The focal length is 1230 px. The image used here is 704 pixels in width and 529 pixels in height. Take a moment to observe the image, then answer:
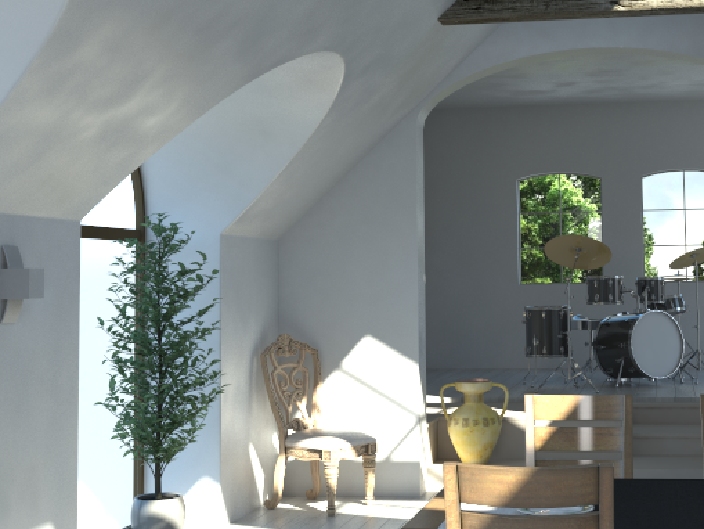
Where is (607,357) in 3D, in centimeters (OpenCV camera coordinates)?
(237, 87, 1128)

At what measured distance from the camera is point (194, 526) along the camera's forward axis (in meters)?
7.86

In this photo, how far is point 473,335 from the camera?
45.3ft

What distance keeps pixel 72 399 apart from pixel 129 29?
6.45 feet

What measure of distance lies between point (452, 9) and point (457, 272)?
6.69 m

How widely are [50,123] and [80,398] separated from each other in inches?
102

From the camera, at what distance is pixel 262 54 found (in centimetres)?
593

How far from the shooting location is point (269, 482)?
8.72 metres

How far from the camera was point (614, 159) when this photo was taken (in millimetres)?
13426

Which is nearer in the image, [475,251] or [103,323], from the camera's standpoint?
[103,323]

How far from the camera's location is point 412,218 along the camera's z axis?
8733 mm

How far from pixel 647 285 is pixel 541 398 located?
644 cm

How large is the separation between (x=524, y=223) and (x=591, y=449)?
8.70 m

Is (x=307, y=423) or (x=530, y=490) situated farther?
(x=307, y=423)

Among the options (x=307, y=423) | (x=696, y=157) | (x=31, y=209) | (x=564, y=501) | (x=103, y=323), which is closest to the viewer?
(x=564, y=501)

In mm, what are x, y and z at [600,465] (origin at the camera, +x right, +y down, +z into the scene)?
(665, 538, 3271)

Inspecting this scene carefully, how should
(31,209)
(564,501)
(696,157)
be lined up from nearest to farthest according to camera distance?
(564,501) → (31,209) → (696,157)

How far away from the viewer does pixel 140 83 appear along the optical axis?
5.25 metres

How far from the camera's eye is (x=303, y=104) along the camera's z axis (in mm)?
7347

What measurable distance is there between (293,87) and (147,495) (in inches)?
97.9

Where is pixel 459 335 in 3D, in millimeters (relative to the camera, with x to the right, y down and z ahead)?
(1217, 800, 13846)

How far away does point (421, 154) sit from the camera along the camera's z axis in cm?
890

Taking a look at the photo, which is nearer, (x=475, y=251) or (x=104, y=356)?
(x=104, y=356)
